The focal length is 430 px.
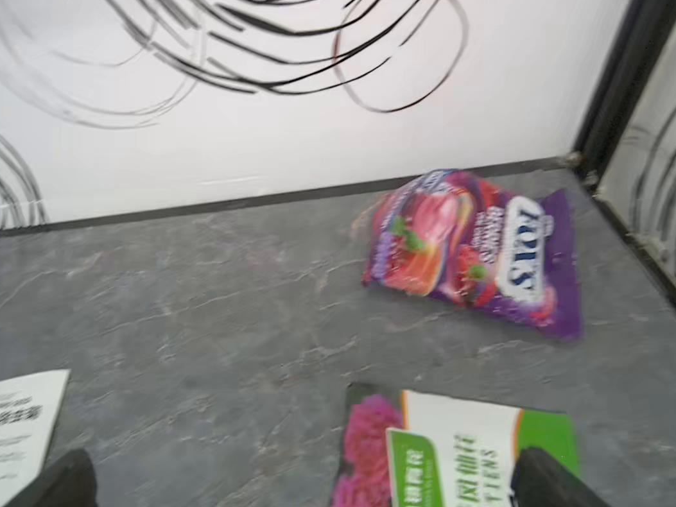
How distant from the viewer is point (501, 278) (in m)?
0.35

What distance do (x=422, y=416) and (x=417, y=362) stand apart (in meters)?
0.04

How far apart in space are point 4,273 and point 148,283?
0.513ft

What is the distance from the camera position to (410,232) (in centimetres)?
37.4

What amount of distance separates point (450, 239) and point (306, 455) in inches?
7.59

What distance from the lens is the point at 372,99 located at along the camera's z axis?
42.9cm

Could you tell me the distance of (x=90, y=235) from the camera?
1.432 ft

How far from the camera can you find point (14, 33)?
1.144ft

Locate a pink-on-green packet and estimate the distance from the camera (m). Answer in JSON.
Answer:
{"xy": [449, 489], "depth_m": 0.280}

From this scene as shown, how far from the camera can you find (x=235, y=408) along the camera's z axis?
0.32 m

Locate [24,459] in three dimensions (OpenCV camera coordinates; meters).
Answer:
(-0.222, 0.135, 0.298)

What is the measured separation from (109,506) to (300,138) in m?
0.33

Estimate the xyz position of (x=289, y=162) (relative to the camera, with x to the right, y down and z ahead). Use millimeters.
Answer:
(-54, -94, 467)

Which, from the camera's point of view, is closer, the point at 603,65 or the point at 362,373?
the point at 362,373

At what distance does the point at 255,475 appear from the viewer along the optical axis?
0.951 ft

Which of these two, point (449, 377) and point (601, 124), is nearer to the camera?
point (449, 377)

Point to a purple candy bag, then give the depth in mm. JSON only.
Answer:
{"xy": [478, 251], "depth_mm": 363}

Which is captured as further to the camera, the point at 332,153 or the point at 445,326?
the point at 332,153

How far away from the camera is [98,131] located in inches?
16.49
